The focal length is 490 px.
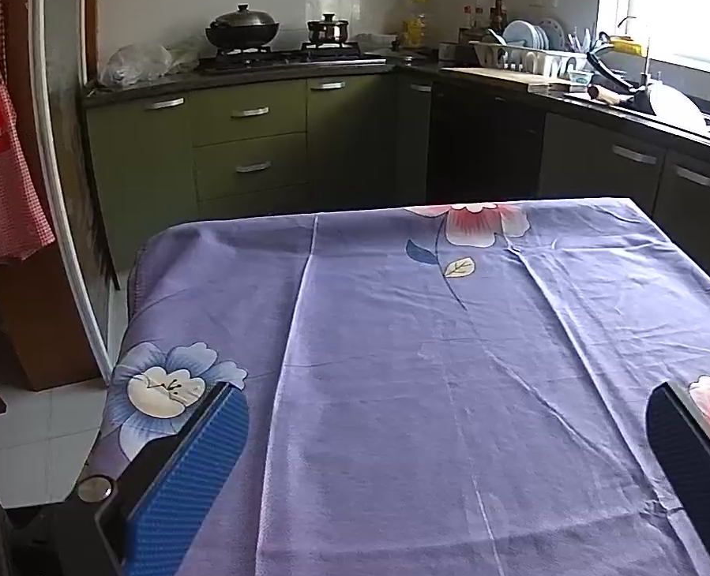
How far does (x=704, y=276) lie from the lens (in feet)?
1.525

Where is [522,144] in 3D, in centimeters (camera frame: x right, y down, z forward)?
(48.6, -42.6, 132.9)

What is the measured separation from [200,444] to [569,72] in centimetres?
177.0

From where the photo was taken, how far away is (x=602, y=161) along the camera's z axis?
3.497ft

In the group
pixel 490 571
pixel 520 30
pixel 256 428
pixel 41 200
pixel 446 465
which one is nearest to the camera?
pixel 490 571

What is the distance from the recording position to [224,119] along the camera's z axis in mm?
1737

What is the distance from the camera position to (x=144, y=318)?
17.62 inches

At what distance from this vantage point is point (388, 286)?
0.492 m

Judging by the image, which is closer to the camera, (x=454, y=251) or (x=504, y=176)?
(x=454, y=251)

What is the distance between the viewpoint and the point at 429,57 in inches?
81.28

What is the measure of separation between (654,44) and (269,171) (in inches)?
61.88

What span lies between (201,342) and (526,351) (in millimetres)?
283

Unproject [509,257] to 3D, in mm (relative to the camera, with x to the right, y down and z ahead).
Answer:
(177, -34, 537)

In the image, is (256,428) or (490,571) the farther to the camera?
(256,428)

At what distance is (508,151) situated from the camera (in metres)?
1.395

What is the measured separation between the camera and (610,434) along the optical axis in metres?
0.302

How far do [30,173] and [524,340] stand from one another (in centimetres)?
121.2

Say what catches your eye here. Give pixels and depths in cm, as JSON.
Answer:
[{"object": "purple flowered tablecloth", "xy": [451, 409], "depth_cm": 34.2}]
